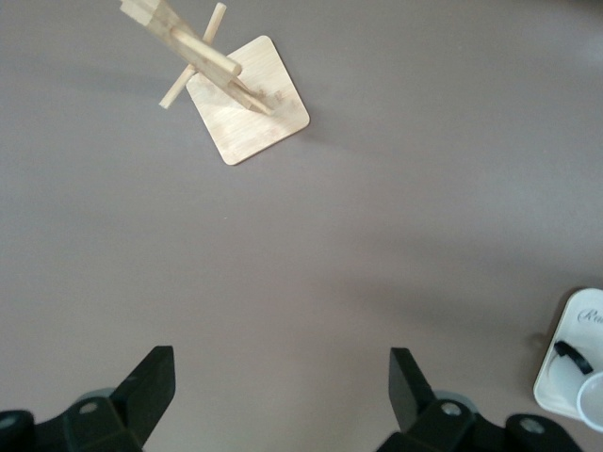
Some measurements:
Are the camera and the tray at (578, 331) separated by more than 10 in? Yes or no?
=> yes
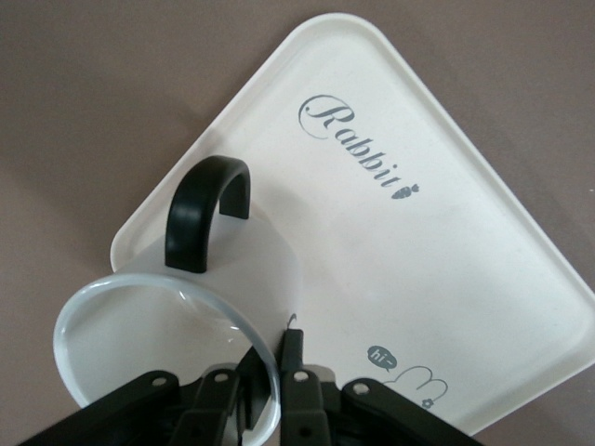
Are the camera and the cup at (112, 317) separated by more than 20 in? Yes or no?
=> no
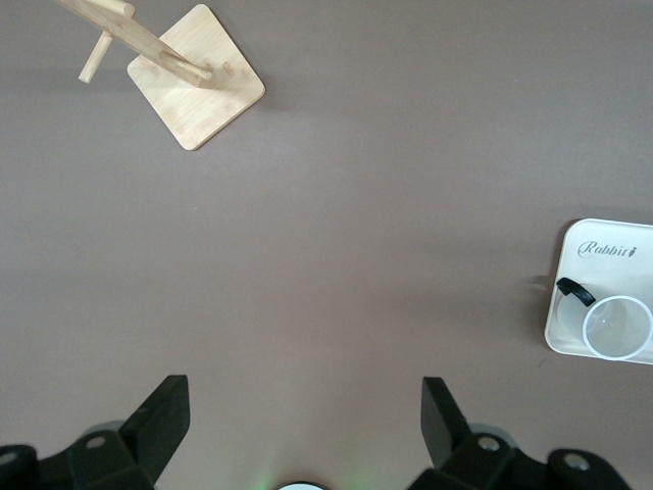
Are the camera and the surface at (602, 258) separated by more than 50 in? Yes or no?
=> no
